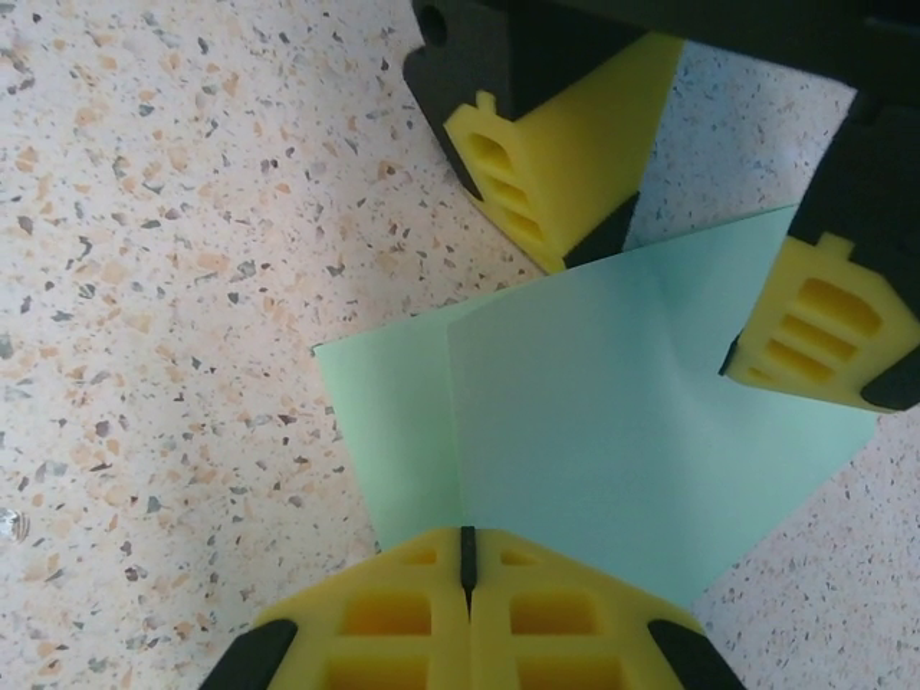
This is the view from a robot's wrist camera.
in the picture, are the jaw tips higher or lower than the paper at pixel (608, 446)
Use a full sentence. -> In the picture, the jaw tips appear lower than the paper at pixel (608, 446).
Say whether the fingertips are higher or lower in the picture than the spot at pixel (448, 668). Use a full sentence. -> In the picture, the fingertips appear higher than the spot at pixel (448, 668).
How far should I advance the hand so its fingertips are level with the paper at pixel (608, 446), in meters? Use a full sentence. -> Projected onto the approach axis, the distance from the fingertips to the paper at pixel (608, 446) comes to 0.054 meters.
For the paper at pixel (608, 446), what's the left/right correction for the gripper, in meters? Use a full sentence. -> To line the gripper up with the paper at pixel (608, 446), it needs to move 0.037 meters to the right.
